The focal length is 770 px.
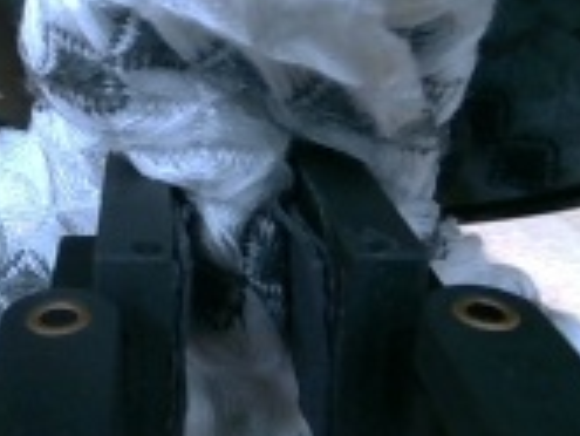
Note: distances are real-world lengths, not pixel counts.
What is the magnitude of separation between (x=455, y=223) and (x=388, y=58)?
1.66 inches

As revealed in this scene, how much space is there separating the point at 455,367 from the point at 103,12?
0.05m

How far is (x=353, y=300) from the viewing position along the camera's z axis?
7.5 centimetres

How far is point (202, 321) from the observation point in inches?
3.59

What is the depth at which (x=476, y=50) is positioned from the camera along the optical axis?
81 mm

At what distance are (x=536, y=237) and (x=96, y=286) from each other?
91 mm

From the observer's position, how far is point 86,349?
6.3 centimetres

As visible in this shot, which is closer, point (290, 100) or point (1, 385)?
point (1, 385)

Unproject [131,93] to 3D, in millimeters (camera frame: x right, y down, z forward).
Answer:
(-17, -13, 81)

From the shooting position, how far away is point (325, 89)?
3.28 inches

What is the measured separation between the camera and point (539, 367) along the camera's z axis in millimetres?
66

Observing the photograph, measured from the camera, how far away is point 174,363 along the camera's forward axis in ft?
0.25

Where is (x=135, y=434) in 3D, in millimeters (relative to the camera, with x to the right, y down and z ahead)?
(-15, 21, 75)

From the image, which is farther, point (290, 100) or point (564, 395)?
point (290, 100)

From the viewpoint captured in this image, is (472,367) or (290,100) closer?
(472,367)

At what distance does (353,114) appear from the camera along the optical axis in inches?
3.42

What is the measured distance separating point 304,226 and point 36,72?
0.03 m

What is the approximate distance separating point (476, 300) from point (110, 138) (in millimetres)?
42

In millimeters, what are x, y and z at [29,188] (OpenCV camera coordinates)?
(-34, -4, 96)

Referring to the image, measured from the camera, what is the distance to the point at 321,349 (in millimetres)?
81
